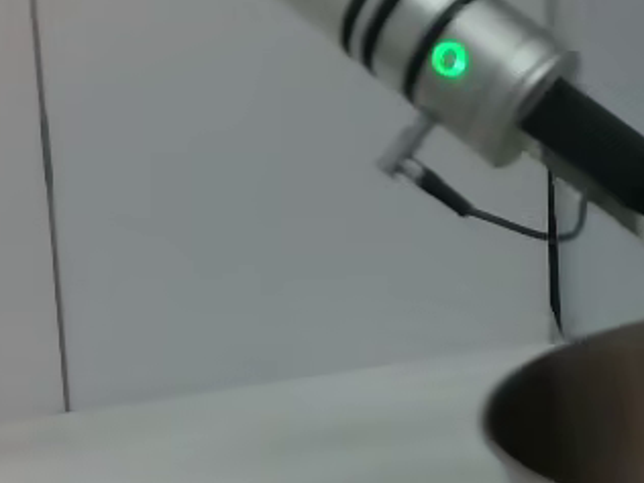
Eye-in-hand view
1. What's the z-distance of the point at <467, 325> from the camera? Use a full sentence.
The point at <467, 325> sits 39.7 inches from the camera.
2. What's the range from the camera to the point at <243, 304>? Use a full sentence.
The point at <243, 304> is at a depth of 36.9 inches.
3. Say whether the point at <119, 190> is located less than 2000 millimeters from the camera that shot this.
yes
